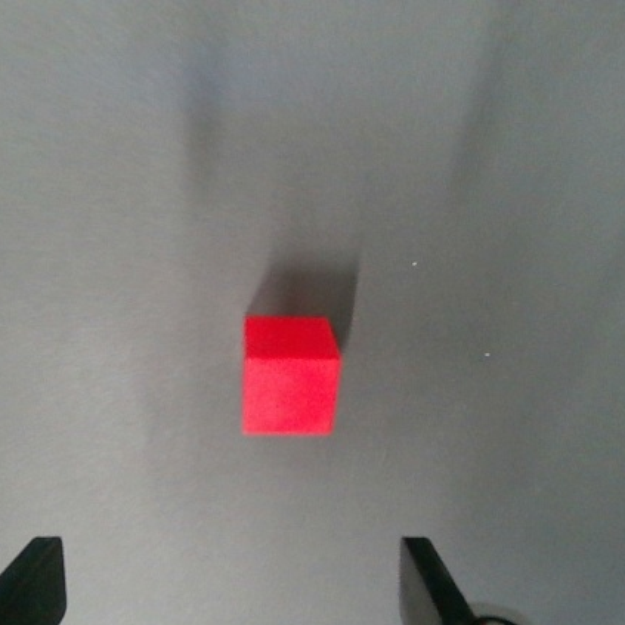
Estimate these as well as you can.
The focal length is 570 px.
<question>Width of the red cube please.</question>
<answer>About 36 millimetres.</answer>
